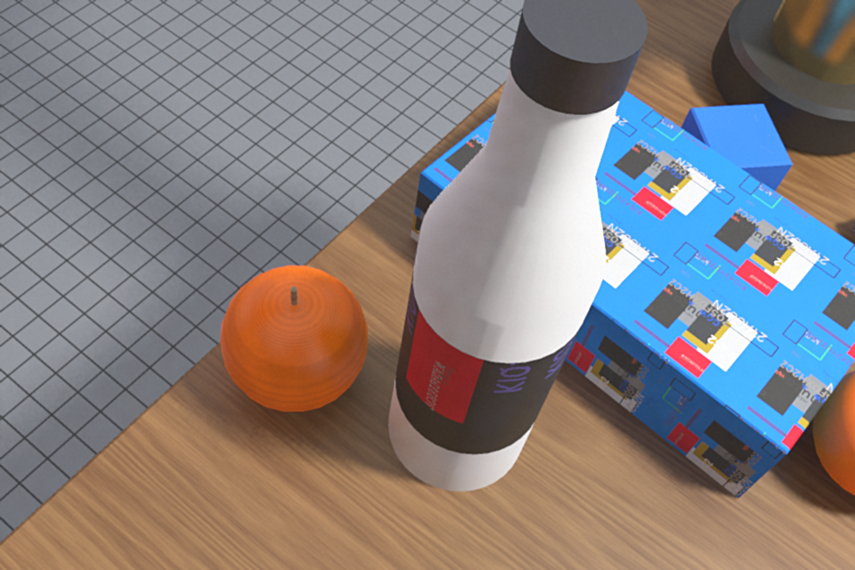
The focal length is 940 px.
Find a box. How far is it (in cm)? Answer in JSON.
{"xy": [703, 297], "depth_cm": 40.3}
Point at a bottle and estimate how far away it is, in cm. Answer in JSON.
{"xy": [513, 249], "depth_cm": 26.6}
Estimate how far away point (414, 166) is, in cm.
49.2
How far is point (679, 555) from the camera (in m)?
0.392
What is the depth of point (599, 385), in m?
0.430
